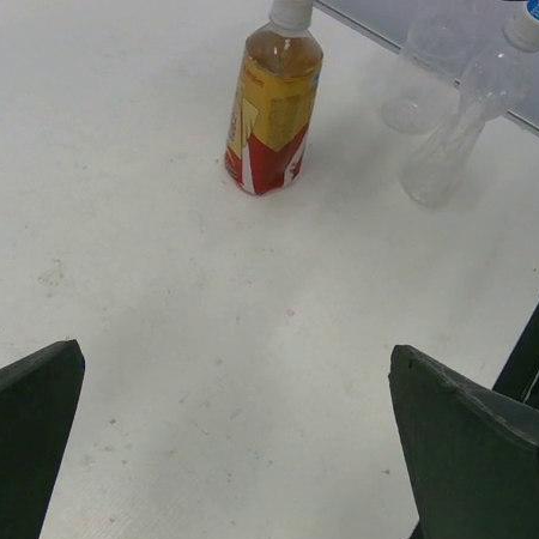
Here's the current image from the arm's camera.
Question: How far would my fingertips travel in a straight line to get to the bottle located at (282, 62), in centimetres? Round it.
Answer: Looks like 32 centimetres.

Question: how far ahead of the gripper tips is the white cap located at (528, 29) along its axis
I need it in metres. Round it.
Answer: Approx. 0.31 metres.

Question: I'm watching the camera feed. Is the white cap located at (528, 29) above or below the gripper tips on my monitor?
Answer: In the shot, the white cap located at (528, 29) is above the gripper tips.

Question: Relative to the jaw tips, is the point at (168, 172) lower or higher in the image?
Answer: The point at (168, 172) is higher in the image.

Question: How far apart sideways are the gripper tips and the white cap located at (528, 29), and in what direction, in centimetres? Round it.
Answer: Just about 20 centimetres right.

